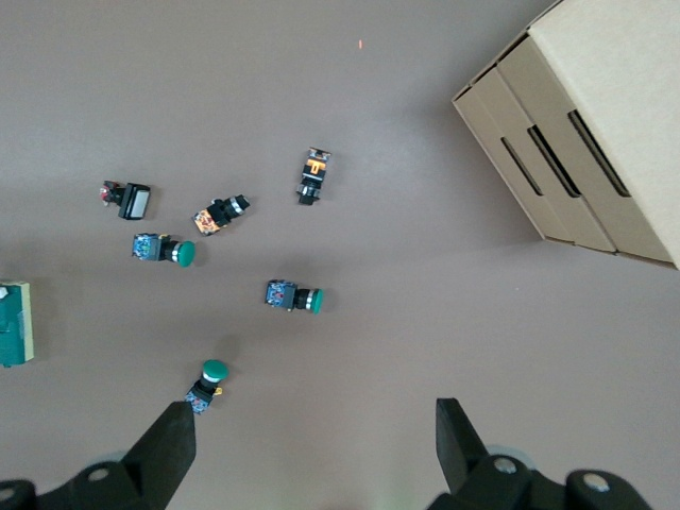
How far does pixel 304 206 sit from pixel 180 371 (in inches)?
12.56

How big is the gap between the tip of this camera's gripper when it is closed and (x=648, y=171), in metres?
0.337

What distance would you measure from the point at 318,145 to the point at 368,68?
12.3 centimetres

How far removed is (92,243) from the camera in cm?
60.2

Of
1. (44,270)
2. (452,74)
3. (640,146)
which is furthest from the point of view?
(44,270)

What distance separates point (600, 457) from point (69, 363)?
84.6cm

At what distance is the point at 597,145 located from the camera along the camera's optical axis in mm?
336

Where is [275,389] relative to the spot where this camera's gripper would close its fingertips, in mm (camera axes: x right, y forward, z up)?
(-92, 470, -145)

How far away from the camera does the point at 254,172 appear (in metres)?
0.584

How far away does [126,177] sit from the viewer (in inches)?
23.11

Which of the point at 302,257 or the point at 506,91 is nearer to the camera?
the point at 506,91

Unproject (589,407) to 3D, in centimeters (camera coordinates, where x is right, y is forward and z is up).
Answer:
(38.3, 63.2, -23.4)

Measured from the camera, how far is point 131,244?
1.975 ft

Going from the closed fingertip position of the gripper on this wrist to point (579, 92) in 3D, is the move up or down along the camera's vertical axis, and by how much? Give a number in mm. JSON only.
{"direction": "up", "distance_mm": 190}

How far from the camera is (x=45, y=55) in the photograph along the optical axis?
0.563m

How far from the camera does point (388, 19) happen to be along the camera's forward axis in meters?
0.551

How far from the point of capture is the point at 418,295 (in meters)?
0.608

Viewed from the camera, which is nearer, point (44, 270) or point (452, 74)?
point (452, 74)

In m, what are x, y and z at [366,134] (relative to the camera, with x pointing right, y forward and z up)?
(0.033, 0.574, 0.171)

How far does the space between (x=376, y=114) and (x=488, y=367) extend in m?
0.409

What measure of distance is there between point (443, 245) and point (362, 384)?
0.243 metres

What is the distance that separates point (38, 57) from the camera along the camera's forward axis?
56.3 cm

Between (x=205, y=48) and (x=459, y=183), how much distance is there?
1.306ft

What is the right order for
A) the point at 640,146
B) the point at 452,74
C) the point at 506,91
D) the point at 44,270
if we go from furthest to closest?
the point at 44,270 > the point at 452,74 > the point at 506,91 > the point at 640,146

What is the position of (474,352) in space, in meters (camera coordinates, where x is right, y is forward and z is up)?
(0.199, 0.621, -0.145)

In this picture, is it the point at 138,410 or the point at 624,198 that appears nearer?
the point at 624,198

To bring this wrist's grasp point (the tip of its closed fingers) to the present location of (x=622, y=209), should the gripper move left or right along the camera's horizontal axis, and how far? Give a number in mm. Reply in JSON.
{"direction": "right", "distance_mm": 261}
